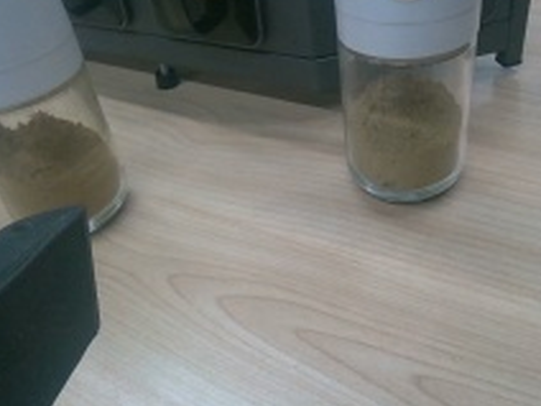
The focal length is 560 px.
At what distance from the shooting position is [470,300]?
21.6 centimetres

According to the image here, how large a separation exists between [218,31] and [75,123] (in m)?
0.121

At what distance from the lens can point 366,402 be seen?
0.190 meters

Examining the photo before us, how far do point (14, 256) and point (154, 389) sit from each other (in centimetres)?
14.5

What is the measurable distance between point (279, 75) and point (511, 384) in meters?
0.211

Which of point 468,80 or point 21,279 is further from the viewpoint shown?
point 468,80

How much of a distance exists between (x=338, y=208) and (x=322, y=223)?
0.040 feet

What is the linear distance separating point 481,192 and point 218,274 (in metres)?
0.131

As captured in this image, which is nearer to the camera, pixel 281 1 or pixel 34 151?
pixel 34 151

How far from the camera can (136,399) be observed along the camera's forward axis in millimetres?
205

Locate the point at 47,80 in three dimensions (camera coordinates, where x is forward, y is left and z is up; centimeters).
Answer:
(22.8, 9.0, 5.0)

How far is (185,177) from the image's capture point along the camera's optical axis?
1.002ft

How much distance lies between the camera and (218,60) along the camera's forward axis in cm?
34.9

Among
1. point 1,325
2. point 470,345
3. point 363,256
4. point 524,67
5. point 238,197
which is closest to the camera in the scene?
point 1,325

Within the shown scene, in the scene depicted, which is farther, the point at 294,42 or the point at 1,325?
the point at 294,42

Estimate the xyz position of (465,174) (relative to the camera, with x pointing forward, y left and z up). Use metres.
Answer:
(0.274, -0.099, 0.014)

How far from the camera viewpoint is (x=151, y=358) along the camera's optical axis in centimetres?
21.8

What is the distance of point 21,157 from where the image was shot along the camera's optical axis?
0.793ft

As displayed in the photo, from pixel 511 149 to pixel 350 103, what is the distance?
0.102 m

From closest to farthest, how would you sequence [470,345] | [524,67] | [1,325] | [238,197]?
[1,325], [470,345], [238,197], [524,67]

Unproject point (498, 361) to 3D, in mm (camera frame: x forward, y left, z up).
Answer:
(194, -81, -56)

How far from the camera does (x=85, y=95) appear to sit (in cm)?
24.8

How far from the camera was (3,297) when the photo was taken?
0.071 metres
